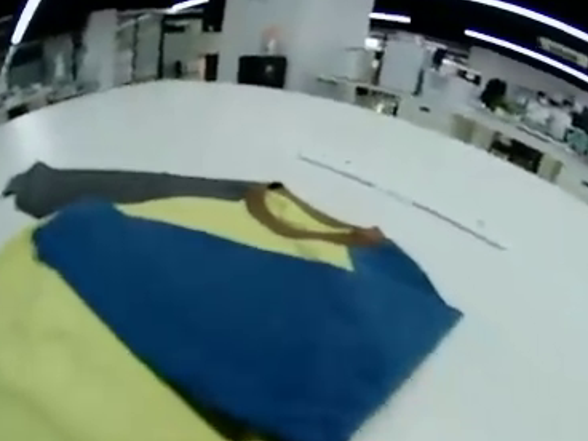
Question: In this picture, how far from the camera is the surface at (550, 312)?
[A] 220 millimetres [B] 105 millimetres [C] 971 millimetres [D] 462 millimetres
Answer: A

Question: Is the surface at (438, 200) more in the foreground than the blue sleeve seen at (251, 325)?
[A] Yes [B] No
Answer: B

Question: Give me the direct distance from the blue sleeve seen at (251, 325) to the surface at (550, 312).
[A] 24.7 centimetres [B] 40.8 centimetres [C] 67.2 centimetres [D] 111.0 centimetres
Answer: A

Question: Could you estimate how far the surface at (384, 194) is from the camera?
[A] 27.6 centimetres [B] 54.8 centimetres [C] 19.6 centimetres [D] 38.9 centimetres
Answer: D

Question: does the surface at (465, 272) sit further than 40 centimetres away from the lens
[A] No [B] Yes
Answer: A

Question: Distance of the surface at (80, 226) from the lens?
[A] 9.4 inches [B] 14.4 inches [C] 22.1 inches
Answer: A

